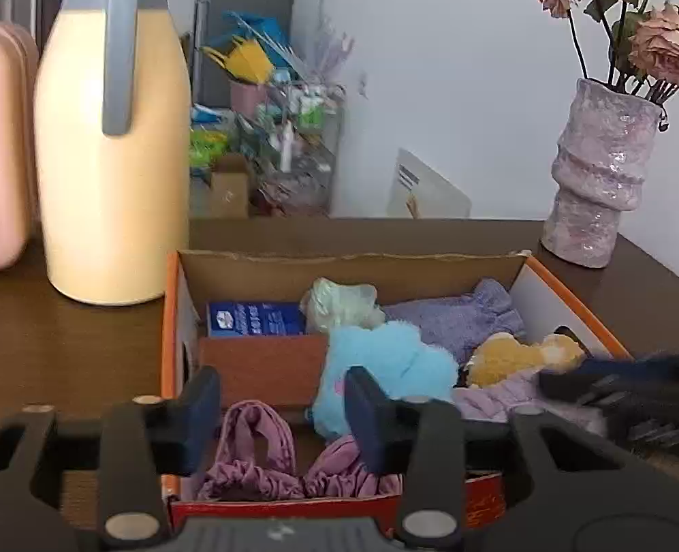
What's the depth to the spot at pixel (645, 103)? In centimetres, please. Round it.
52 centimetres.
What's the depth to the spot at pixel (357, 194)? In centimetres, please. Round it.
196 centimetres.
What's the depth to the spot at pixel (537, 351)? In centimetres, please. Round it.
36 centimetres.
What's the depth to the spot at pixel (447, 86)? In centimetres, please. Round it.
136 centimetres.
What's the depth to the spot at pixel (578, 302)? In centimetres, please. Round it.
40 centimetres.
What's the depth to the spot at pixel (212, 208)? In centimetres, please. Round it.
211 centimetres.
